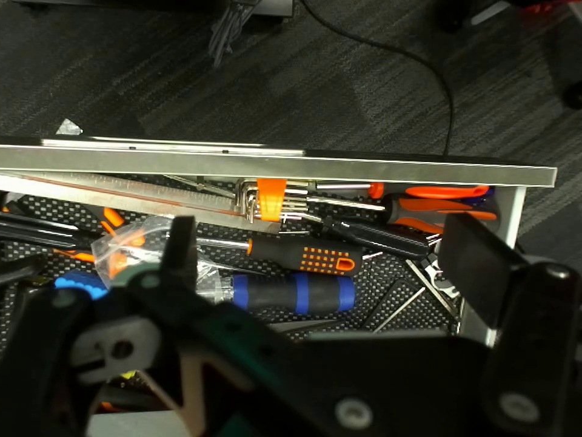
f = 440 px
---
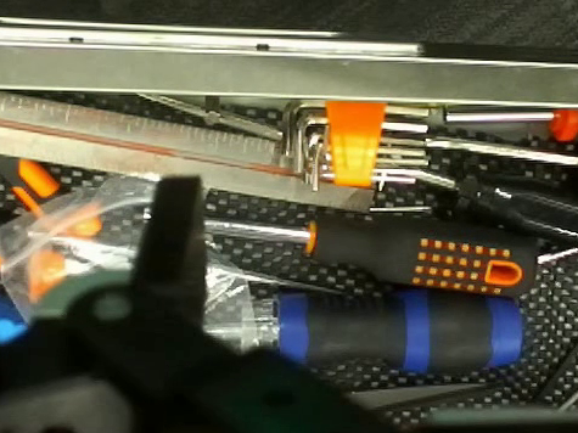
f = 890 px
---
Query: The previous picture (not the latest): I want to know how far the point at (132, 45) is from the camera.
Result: About 42.5 inches from the camera.
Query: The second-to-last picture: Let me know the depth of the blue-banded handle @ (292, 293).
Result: 16.1 inches, roughly.
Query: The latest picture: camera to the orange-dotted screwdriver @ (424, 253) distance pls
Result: It's roughly 15.8 inches from the lens.
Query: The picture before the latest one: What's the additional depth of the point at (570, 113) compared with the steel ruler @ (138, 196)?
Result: Just about 38.6 inches.
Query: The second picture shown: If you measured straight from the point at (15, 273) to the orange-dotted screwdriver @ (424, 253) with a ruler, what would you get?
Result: Best guess: 7.1 inches.
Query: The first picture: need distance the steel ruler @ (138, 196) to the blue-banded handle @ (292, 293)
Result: About 6.4 inches.
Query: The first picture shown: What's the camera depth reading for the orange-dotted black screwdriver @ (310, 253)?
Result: The orange-dotted black screwdriver @ (310, 253) sits about 15.9 inches away.
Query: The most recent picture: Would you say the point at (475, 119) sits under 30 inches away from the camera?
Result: yes
